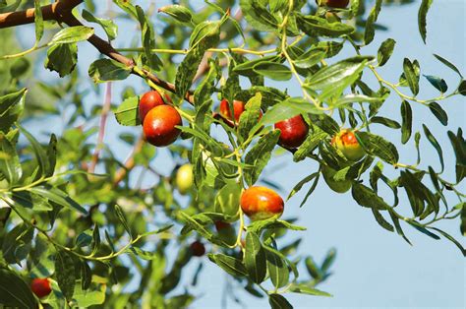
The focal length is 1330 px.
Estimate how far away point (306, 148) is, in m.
0.809
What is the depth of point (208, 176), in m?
0.840
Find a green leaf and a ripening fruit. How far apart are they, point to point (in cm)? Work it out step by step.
Green leaf: pixel (196, 54), depth ≈ 82.4 cm
Ripening fruit: pixel (261, 203), depth ≈ 80.1 cm
Gap in the image plane ≈ 9.9 cm
Depth gap = 82.4 - 80.1 = 2.3 cm
Straight-line distance = sqrt(gap in the image plane^2 + depth gap^2) = sqrt(9.9^2 + 2.3^2) = 10.2 cm
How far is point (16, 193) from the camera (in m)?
0.760
